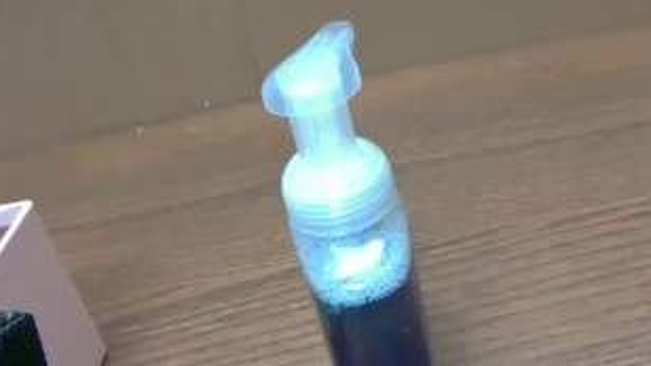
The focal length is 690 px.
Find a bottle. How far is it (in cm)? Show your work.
Pixel: (343, 199)
Edge pixels: (300, 266), (408, 235)
Apparent span = sqrt((408 - 300)^2 + (266 - 235)^2) = 112 px
Actual span ≈ 4.0 cm
Depth = focal length * actual span / apparent span = 690 * 4.0 / 112 = 24.6 cm
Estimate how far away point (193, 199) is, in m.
0.509
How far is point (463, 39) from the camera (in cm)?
61.0
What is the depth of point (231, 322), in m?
0.382
